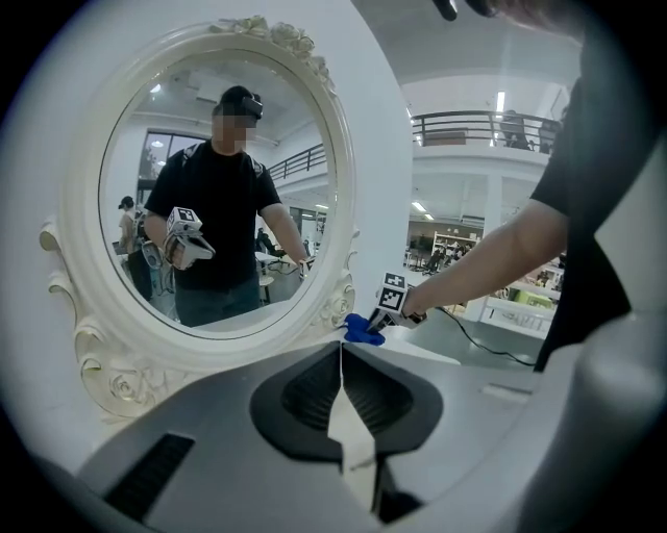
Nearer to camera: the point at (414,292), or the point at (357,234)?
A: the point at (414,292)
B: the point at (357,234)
A: the point at (414,292)
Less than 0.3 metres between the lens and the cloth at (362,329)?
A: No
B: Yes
A: No
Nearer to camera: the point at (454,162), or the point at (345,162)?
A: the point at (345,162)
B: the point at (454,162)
A: the point at (345,162)
